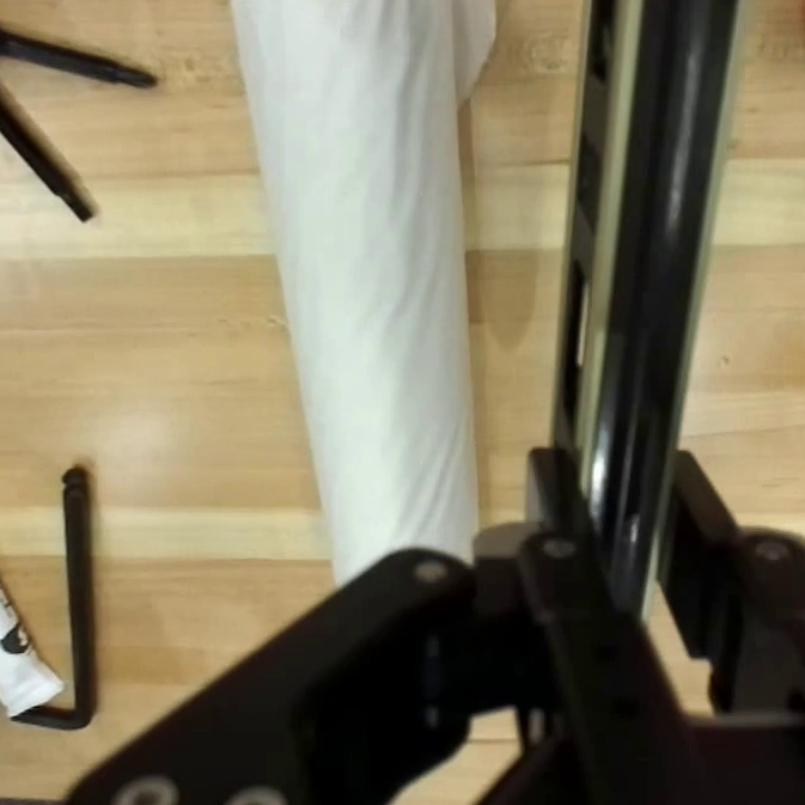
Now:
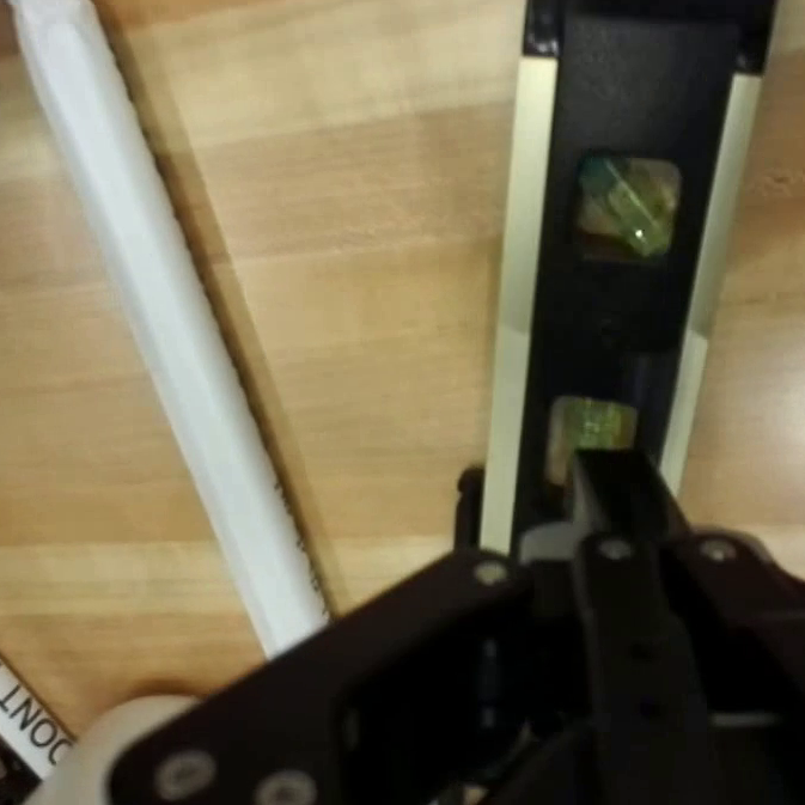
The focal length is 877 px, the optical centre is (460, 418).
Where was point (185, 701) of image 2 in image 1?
out of view
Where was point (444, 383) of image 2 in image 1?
[44, 414]
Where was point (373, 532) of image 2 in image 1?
[10, 503]
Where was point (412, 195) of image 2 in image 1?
[6, 305]
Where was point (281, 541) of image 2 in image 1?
out of view
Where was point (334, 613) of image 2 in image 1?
out of view
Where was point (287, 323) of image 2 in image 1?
out of view
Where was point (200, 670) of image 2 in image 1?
out of view
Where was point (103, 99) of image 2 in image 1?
out of view
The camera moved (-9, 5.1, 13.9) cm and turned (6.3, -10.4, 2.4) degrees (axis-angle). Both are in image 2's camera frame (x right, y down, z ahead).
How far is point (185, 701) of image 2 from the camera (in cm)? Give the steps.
Same point in image 1: out of view, so can't triangulate
Estimated depth ≈ 28.3 cm
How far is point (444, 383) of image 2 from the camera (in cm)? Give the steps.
Same point in image 1: (44, 414)
Lens distortion: small
With the camera's turn undone = (44, 414) rotated by (-6.3, 10.4, -2.4) degrees = (226, 521)
Parallax in x = 226 − 444 = -218 px
Pixels from centre = 226 − 460 = -234 px
Depth = (focal length × move right − pixels from centre × move ahead) ÷ parallax = (877 × (-9) − (-234) × 13.9) ÷ (-218) = (-7893 − (-3252.6)) ÷ (-218) = -4640.4 ÷ (-218) = 21.3 cm
